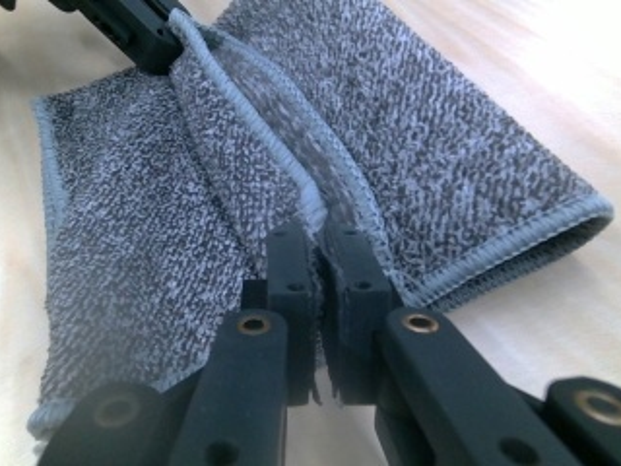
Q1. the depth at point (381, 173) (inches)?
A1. approximately 4.6 in

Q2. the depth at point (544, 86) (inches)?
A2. approximately 6.3 in

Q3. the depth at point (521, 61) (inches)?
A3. approximately 6.7 in

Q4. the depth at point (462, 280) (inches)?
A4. approximately 3.7 in

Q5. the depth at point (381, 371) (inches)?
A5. approximately 3.0 in

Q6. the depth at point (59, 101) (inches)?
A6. approximately 7.1 in

